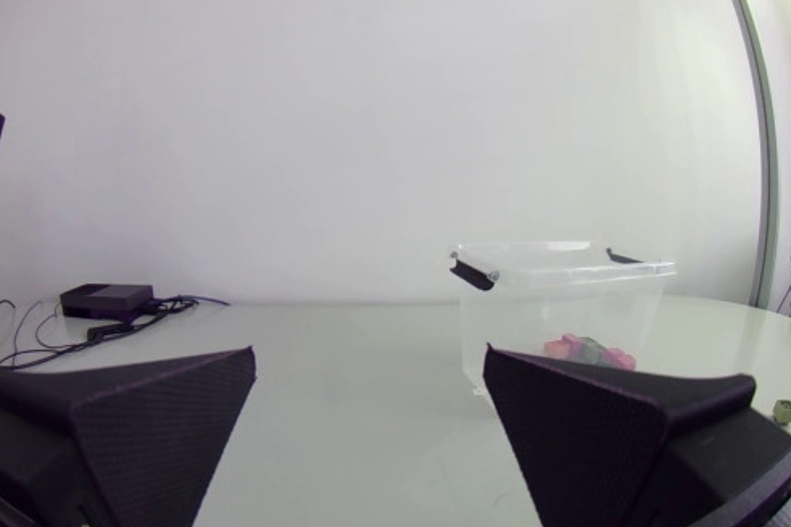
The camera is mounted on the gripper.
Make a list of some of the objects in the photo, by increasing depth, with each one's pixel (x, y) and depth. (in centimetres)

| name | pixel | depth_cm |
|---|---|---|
| clear plastic storage bin | [585, 302] | 33.8 |
| pink object | [554, 348] | 35.7 |
| pink object | [614, 356] | 39.3 |
| black box | [87, 300] | 66.3 |

